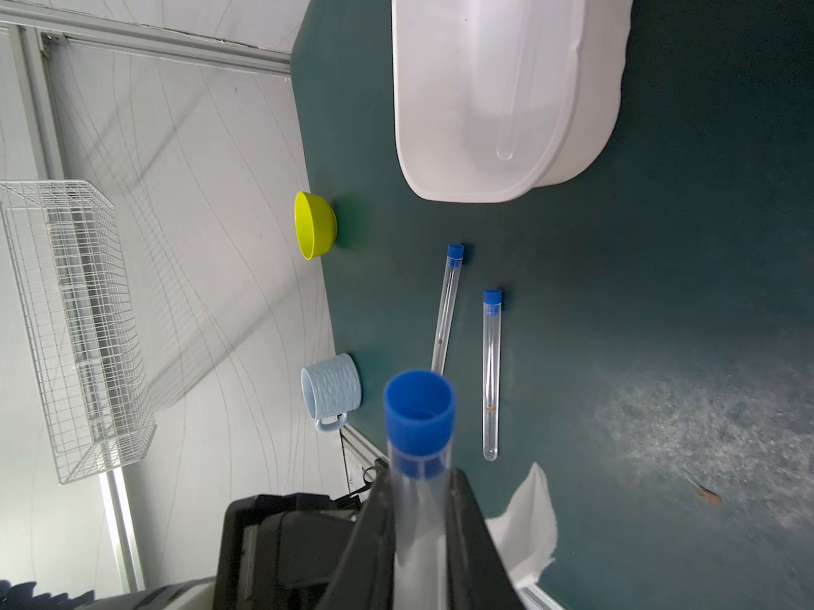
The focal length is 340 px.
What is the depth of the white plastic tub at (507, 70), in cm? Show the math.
Real span ≈ 15.6 cm
Edges: (395, 101), (619, 101)
Span in the image = 619 - 395 = 224 px
Distance = focal length * real span / span in the image = 340 * 15.6 / 224 = 23.7 cm
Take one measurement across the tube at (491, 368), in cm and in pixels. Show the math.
Real span ≈ 16.3 cm
Edges: (490, 460), (492, 290)
Span in the image = sqrt((492 - 490)^2 + (460 - 290)^2) = 170 px
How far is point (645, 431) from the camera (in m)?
0.214
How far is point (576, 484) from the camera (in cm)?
26.2
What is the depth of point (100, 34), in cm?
56.2
